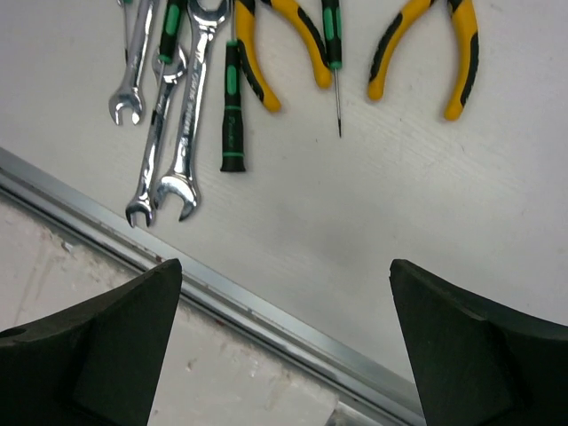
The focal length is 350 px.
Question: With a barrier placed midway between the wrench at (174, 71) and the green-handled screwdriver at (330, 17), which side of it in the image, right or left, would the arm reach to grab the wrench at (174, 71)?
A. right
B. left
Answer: B

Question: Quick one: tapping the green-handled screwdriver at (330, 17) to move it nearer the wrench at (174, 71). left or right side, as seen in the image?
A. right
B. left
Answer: A

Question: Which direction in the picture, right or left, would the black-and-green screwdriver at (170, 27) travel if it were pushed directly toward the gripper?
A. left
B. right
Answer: B

